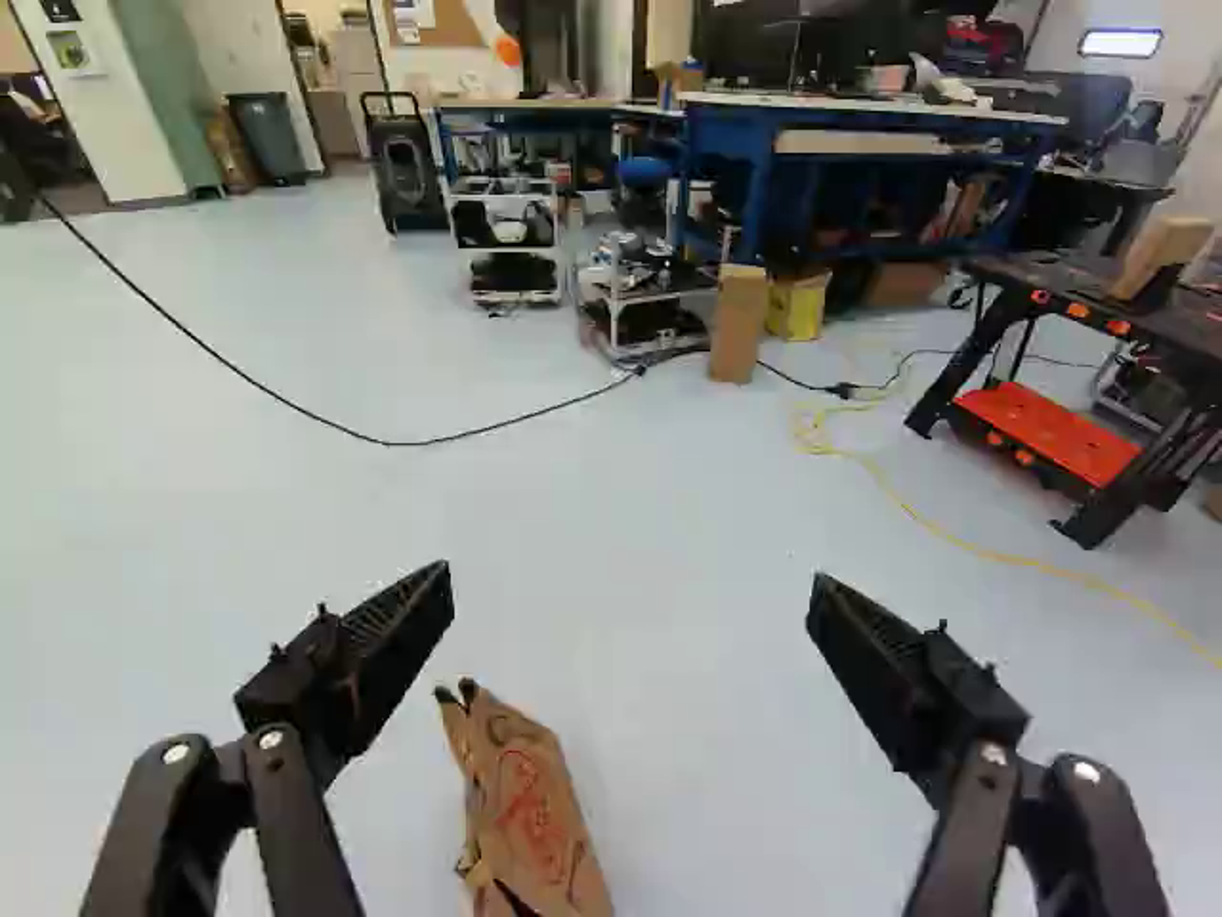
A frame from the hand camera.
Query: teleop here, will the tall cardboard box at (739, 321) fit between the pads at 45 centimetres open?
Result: Yes
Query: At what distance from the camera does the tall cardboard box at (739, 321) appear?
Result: About 180 centimetres
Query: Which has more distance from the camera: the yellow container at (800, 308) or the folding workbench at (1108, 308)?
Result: The yellow container
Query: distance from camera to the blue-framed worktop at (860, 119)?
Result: About 147 centimetres
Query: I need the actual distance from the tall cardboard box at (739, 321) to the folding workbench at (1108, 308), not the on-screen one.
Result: About 109 centimetres
